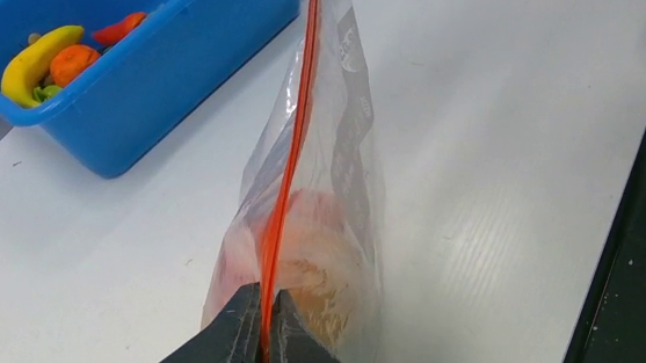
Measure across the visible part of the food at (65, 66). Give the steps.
Physical size ≈ 6.1 cm
Opposite edges: (52, 78), (89, 46)
Apparent size = √((89 − 52)² + (78 − 46)²) = 49 px
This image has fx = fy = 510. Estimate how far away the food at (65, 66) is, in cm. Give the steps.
Depth = focal length × physical size ÷ apparent size = 510 × 6.1 ÷ 49 = 63.5 cm
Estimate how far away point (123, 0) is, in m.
0.72
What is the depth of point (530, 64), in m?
0.47
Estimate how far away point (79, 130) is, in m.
0.48
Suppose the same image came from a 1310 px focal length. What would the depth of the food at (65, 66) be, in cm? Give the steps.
Depth = focal length × physical size ÷ apparent size = 1310 × 6.1 ÷ 49 = 163.1 cm
